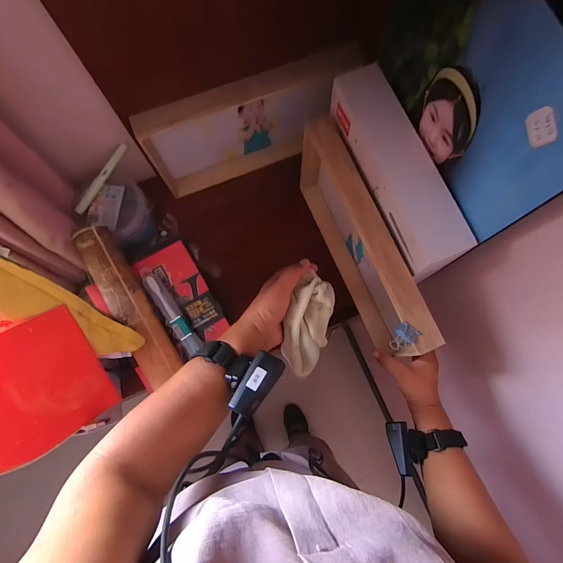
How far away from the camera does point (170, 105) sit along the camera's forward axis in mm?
504

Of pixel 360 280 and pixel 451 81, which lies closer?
pixel 451 81

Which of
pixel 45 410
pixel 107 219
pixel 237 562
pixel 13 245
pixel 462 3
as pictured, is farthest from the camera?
pixel 107 219

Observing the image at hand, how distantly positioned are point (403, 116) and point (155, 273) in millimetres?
436

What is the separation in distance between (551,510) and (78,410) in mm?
740

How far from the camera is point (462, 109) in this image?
343 mm

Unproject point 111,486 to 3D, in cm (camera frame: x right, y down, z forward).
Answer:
(-13.6, 16.5, 24.3)

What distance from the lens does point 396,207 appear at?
418 mm

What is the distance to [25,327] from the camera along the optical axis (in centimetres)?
35.8

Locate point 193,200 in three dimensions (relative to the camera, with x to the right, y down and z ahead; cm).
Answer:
(-17.0, -15.4, 63.8)

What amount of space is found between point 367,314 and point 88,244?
47.4 centimetres

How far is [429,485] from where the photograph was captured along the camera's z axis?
0.38 metres

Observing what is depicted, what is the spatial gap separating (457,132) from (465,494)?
1.385 feet

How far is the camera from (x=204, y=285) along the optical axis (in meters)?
0.55

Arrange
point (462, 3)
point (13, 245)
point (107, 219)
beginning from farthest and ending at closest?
point (107, 219) → point (13, 245) → point (462, 3)

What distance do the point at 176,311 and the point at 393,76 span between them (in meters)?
0.46

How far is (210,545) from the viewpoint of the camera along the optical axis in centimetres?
18.5

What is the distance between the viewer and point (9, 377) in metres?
0.36

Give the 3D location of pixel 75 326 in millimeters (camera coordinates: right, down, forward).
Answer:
(-254, 58, 395)

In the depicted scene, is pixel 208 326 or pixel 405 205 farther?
pixel 208 326

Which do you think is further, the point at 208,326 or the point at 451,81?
the point at 208,326

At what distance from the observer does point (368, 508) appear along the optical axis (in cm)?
23.8

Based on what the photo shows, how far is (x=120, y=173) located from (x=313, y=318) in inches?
16.19
